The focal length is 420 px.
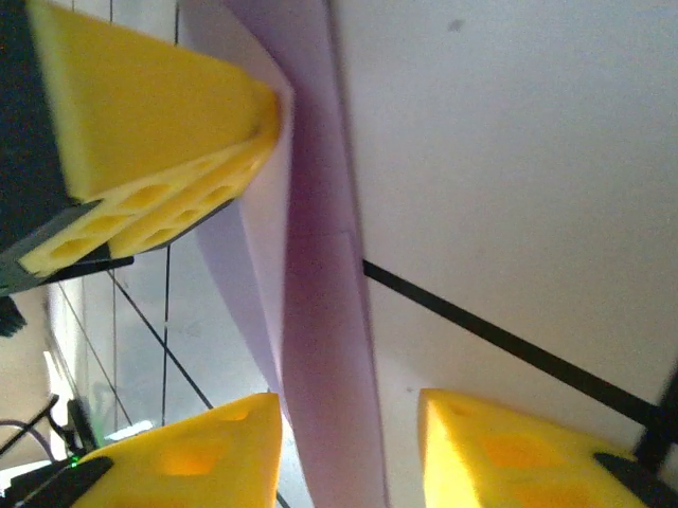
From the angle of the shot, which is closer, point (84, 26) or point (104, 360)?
point (84, 26)

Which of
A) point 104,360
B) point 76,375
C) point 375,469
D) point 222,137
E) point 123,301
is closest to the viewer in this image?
point 222,137

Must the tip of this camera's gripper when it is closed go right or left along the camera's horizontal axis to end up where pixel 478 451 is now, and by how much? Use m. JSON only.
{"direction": "right", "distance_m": 0.020}

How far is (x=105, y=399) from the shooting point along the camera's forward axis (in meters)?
0.360

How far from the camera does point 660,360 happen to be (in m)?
0.064

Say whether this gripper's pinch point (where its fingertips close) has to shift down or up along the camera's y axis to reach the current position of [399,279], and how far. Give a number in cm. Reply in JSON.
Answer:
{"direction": "up", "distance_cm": 2.9}

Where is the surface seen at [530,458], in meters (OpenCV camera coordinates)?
(0.033, 0.034, 0.070)

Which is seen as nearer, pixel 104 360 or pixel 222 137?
pixel 222 137

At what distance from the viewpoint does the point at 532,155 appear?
2.95 inches

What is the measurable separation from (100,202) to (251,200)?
5.8 cm

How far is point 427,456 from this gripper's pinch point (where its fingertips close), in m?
0.019

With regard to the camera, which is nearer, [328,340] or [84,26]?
[84,26]

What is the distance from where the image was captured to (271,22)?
5.07 inches

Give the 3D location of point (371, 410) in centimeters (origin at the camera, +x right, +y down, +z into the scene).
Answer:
(0.9, 4.1, 11.2)

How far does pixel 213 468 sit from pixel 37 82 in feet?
0.230

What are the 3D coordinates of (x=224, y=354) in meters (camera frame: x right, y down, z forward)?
(-0.048, 0.040, 0.176)

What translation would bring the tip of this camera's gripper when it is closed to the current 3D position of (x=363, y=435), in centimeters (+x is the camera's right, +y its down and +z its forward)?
(0.5, 1.4, 2.2)

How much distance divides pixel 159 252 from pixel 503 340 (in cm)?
19.1

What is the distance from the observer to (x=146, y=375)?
26.1 cm

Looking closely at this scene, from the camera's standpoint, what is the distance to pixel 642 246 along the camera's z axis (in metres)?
0.064

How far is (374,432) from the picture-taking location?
11.2cm

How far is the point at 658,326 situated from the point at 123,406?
345 mm

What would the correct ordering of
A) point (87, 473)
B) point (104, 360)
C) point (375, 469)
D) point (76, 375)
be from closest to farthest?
point (87, 473) < point (375, 469) < point (104, 360) < point (76, 375)

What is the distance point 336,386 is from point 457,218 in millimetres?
61

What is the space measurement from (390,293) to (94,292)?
326mm

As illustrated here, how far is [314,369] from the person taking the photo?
0.417 ft

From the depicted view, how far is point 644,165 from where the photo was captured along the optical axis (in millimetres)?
63
